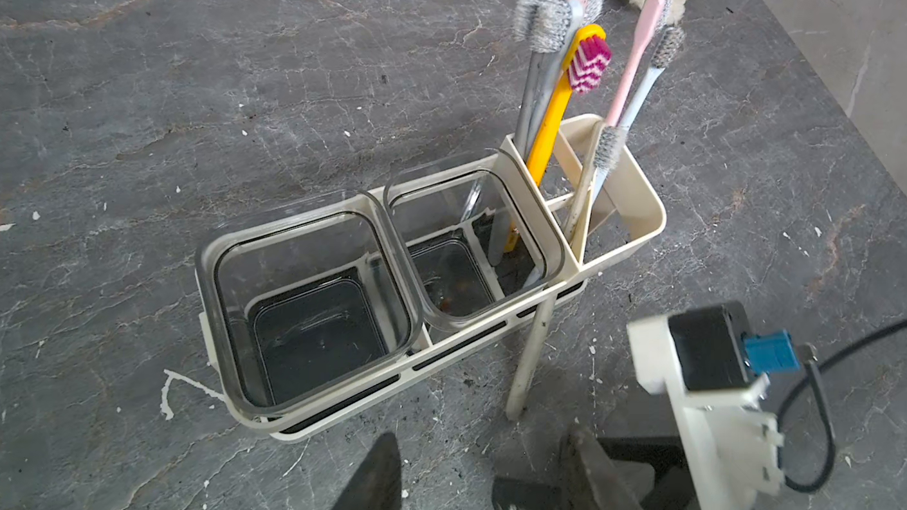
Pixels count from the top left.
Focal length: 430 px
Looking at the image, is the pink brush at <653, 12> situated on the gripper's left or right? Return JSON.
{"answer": "right"}

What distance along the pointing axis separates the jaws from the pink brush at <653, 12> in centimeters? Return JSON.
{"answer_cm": 17.6}

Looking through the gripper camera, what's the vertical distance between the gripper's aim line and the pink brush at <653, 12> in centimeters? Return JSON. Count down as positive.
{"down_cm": -7.4}

